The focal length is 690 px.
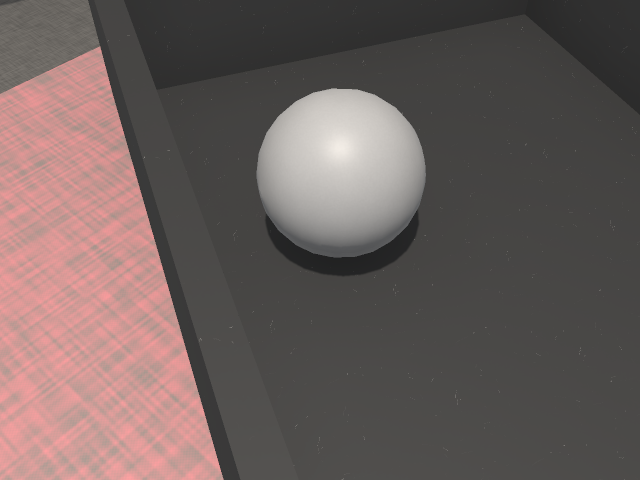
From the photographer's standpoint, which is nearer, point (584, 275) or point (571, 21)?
point (584, 275)

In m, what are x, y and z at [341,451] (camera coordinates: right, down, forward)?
(0.007, 0.070, 0.230)

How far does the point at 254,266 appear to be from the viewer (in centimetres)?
28.6

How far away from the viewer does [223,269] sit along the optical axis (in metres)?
0.28

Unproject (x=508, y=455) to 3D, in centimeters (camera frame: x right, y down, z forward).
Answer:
(6.2, 7.1, 22.9)

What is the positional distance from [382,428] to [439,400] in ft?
0.08

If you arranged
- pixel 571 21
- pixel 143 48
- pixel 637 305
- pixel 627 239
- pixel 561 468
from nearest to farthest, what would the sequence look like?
pixel 561 468 → pixel 637 305 → pixel 627 239 → pixel 143 48 → pixel 571 21

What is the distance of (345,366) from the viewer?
0.25 metres

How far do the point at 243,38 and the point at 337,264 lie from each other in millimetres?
152

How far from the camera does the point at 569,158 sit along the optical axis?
333mm

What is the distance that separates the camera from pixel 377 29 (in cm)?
39.6

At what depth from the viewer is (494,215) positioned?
1.004 ft

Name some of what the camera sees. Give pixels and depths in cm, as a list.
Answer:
- ball [341, 172]: 24.2 cm

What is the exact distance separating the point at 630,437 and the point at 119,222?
8.70 inches

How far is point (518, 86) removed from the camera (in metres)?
0.37

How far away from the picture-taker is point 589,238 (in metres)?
0.30

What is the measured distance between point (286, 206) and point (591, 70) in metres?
0.22
